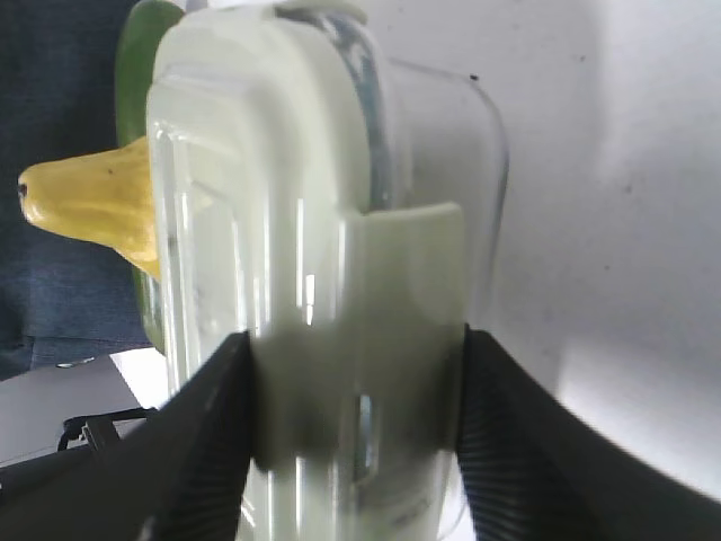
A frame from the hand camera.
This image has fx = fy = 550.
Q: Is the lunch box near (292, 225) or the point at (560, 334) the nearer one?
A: the lunch box near (292, 225)
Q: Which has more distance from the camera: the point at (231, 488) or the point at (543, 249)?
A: the point at (543, 249)
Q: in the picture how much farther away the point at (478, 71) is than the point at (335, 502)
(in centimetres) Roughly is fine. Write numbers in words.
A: four centimetres
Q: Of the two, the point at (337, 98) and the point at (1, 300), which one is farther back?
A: the point at (1, 300)
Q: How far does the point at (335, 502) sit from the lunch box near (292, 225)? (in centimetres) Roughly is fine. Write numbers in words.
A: five centimetres
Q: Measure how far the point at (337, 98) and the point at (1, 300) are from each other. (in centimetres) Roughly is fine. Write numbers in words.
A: twenty-eight centimetres
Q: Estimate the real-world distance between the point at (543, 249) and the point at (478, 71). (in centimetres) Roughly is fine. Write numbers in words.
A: five centimetres
